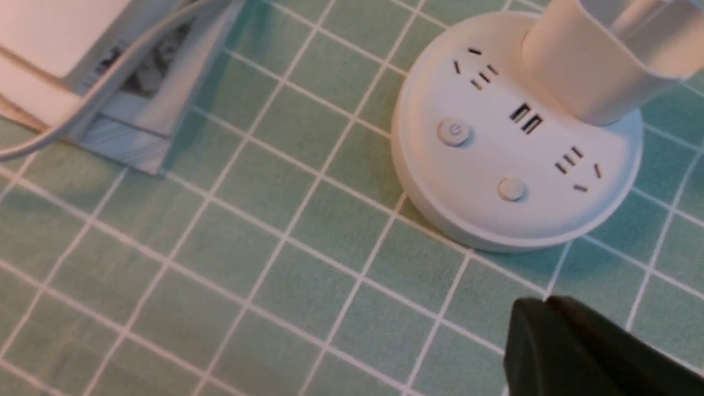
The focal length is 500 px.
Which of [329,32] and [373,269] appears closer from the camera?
[373,269]

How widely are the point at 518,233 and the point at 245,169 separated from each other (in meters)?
0.15

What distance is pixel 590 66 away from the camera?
0.23 meters

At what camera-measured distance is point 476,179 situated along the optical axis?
25.5 cm

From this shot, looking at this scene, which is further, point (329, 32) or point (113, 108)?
point (329, 32)

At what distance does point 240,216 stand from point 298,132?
5.8 cm

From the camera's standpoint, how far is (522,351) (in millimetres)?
92

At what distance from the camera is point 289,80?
0.961 ft

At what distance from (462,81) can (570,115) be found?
6.0cm

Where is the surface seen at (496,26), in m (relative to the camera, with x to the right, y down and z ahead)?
(0.074, -0.099, 0.275)

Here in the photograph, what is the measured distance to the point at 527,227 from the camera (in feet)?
0.83

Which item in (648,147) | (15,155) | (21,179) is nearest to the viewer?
(15,155)

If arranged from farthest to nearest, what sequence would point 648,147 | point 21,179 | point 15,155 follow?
point 648,147 → point 21,179 → point 15,155

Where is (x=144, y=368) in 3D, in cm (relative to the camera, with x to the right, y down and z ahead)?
(-11.0, 8.2, 25.3)

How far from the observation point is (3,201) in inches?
10.39

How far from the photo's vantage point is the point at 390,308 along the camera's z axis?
0.882 ft

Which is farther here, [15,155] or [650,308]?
[650,308]

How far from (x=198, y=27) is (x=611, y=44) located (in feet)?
0.71

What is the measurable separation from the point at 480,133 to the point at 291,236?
11.5 centimetres

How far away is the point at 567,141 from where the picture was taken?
26.2 cm

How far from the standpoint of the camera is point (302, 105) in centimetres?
29.0

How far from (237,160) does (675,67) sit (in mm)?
220

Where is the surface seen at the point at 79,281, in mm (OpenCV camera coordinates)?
(-146, 38, 259)
